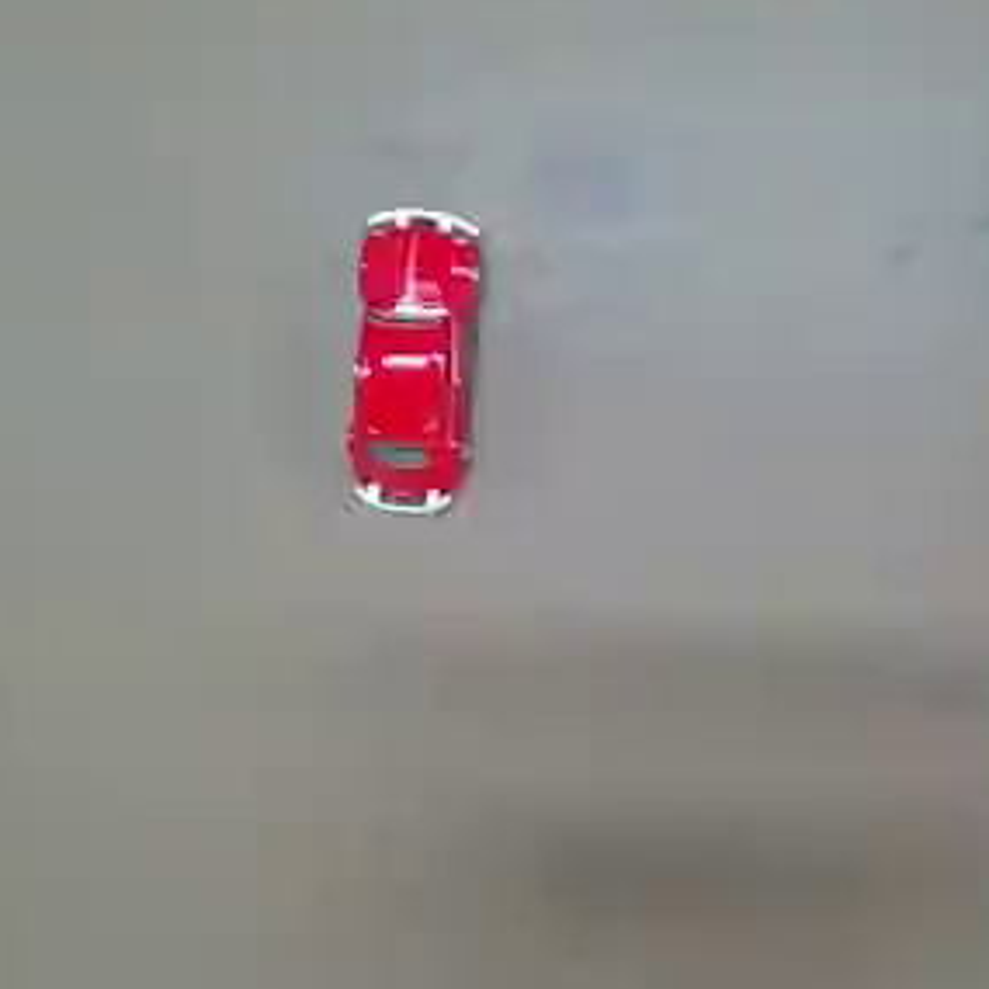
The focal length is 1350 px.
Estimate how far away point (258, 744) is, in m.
0.57
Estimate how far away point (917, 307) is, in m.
0.53
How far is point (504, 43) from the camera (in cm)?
51.1
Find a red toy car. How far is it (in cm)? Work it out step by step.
Pixel: (418, 255)
Endpoints: (405, 512), (423, 211)
Span in the image = √((423 - 405)² + (512 - 211)²) = 302 px
Physical span ≈ 11.6 cm
Depth = focal length × physical span / span in the image = 1350 × 11.6 / 302 = 51.9 cm
